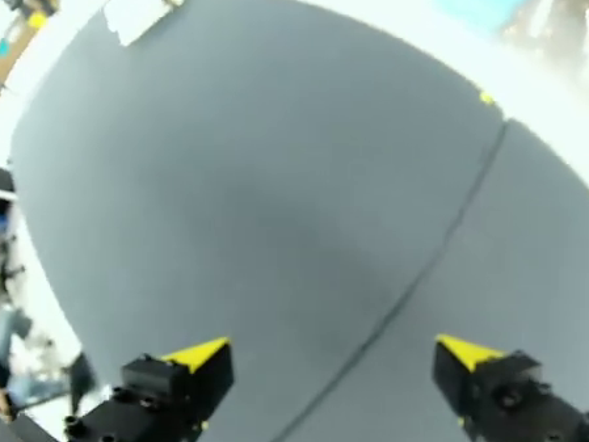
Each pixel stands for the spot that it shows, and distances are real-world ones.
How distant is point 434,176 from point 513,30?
0.381 m

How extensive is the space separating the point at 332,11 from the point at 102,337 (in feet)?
2.025

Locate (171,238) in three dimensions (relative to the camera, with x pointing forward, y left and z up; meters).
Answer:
(0.329, 0.156, -0.019)

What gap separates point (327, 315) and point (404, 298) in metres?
0.084

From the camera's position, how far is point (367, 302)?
0.275m

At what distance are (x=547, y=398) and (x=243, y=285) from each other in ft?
0.951

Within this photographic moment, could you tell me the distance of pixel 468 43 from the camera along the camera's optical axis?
30.7 centimetres

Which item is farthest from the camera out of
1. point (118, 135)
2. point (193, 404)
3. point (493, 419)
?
point (118, 135)

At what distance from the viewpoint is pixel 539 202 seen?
0.835ft

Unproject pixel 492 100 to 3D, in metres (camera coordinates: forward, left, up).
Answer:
(0.288, -0.264, 0.174)

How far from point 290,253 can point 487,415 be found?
25.4 centimetres

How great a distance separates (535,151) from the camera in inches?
10.46

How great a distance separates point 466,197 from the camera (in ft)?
0.902

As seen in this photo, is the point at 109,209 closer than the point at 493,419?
No

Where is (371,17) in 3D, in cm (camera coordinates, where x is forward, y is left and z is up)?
(34.2, -10.7, 32.3)

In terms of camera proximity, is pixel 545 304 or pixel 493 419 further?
pixel 545 304

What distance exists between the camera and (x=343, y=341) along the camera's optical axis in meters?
0.271

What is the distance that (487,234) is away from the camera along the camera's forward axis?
10.36 inches

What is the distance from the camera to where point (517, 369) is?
0.060m

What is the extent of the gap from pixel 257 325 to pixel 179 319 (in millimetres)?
104

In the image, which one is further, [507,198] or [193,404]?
[507,198]

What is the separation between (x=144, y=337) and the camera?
12.34 inches

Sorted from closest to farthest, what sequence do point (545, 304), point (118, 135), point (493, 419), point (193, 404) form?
1. point (493, 419)
2. point (193, 404)
3. point (545, 304)
4. point (118, 135)
